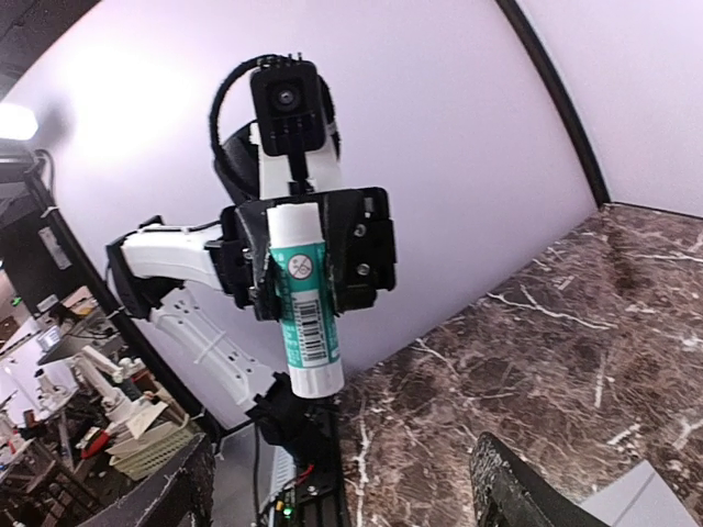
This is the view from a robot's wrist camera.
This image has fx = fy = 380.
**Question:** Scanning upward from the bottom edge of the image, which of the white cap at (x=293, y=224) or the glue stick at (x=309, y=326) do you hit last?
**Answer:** the white cap

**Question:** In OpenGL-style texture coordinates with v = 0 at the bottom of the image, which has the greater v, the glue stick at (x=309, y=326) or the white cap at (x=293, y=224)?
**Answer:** the white cap

